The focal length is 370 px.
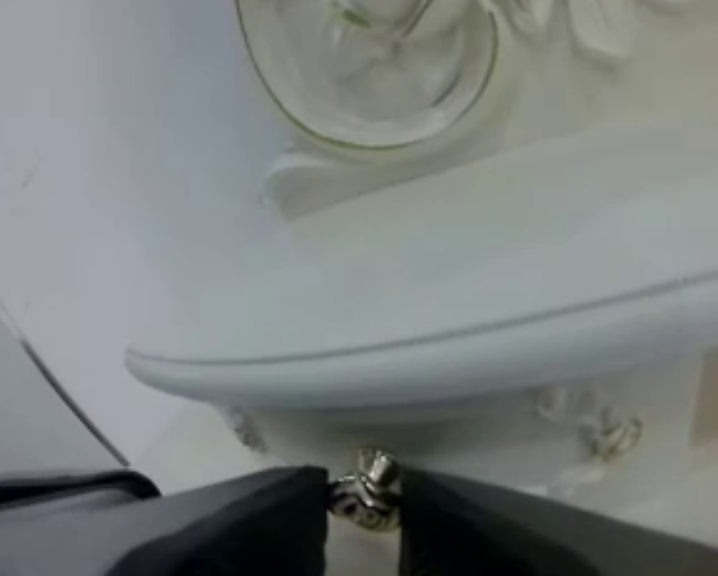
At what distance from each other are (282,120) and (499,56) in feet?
0.357

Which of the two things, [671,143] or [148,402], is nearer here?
[671,143]

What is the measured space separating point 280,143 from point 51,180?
0.315 metres

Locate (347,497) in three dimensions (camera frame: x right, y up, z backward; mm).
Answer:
(-3, -60, -100)

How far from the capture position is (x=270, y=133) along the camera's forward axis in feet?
0.756

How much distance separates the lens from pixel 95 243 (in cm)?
36.3

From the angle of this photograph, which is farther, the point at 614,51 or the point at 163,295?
the point at 163,295

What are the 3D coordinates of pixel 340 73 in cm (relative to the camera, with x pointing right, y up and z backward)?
(-0.9, 10.4, -16.7)

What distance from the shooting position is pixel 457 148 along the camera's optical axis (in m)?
0.165

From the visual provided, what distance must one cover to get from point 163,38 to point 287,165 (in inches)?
5.88

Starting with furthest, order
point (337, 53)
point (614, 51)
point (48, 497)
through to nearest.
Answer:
point (337, 53), point (614, 51), point (48, 497)

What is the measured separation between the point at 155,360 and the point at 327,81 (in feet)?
0.482

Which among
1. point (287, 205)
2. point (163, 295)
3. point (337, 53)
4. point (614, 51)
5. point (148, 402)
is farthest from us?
point (148, 402)

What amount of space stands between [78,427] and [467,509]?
958mm

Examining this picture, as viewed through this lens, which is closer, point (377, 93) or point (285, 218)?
point (377, 93)

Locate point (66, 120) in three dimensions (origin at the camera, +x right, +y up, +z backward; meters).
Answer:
(-0.281, 0.160, -0.291)

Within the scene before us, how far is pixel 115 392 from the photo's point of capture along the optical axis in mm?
562

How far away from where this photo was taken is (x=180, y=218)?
298mm

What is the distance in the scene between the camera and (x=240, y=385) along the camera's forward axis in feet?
0.275

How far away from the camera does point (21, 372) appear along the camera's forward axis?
0.632 m

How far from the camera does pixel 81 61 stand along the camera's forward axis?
25.1 cm

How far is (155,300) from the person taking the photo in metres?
0.369

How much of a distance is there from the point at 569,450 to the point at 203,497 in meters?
0.097
